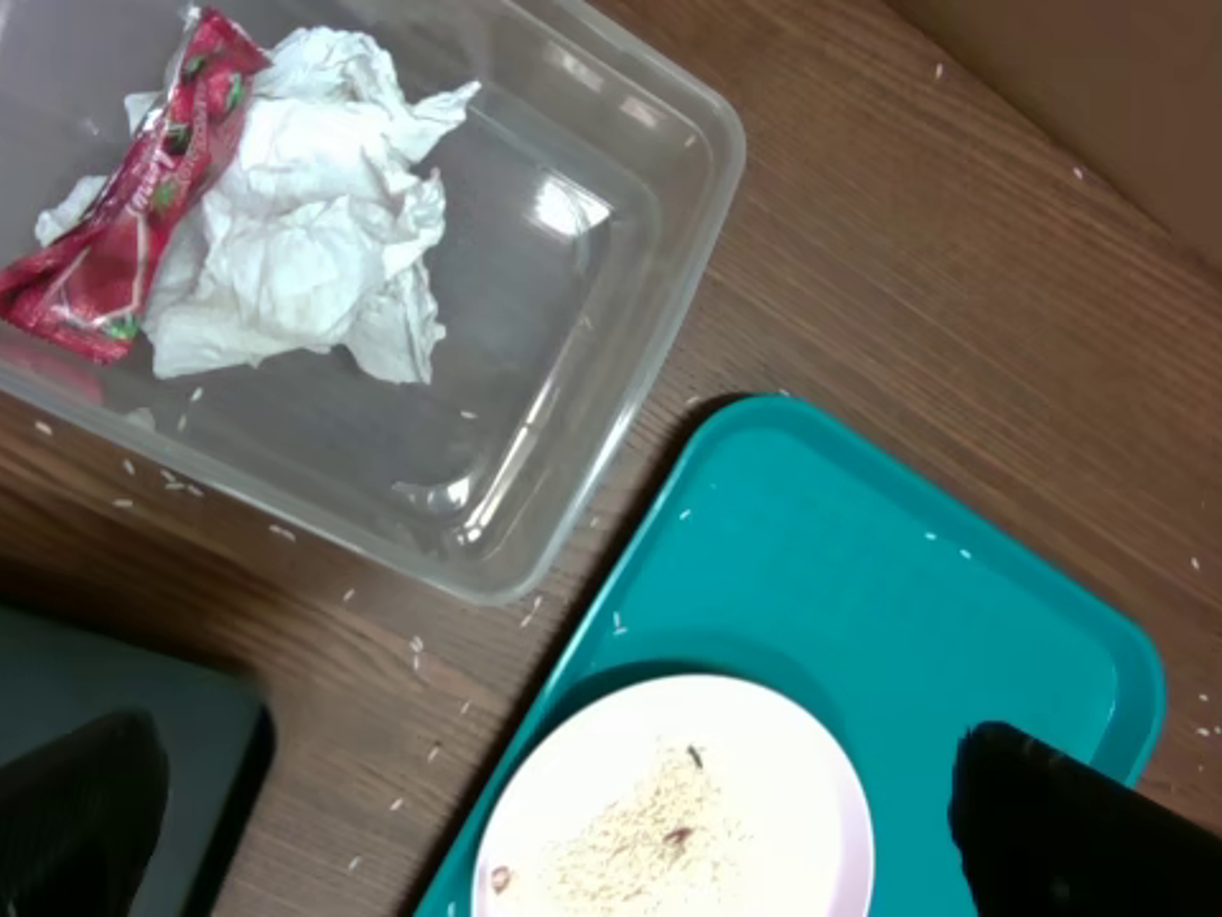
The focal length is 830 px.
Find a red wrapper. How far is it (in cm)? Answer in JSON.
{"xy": [70, 294], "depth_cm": 29.2}
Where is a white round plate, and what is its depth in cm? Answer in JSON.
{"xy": [772, 755], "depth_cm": 38.4}
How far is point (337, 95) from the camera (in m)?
0.317
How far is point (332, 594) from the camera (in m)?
0.348
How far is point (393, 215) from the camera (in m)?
0.314
